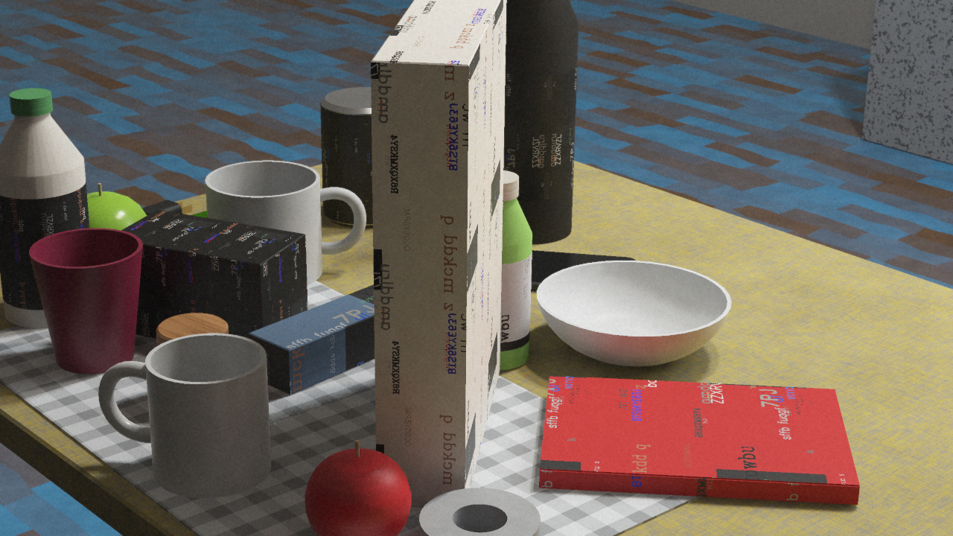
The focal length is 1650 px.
Out of the box at x=438, y=237 and the bowl at x=633, y=310, which is closer in? Reply in plain English. the box
Judging by depth only, is the bottle at x=35, y=198 nearer to the viewer than the mug at x=200, y=417? Yes or no? no
depth of the point at x=372, y=394
A rough figure will do. Reply in plain English. It's about 1.2 m away.
What's the range from the camera to the point at x=305, y=292? A rough figure will do. Reply in plain English. About 1.2 m from the camera.
From where this photo was taken, how far away is the point at x=449, y=3? A rough figure will do. Reply in plain English. Estimated at 1.0 m.
Estimate how far from the lens the point at x=676, y=193 is. A rough figure will do. Reply in plain English. Roughly 3.4 m from the viewpoint.
camera to the point at x=219, y=450 distance pls
A rough figure will do. Reply in plain English. Estimated at 1.0 m.
Find the distance between the point at x=928, y=339 and the camera. A rough figure will do. Reply in plain English. Depth: 1.3 m.
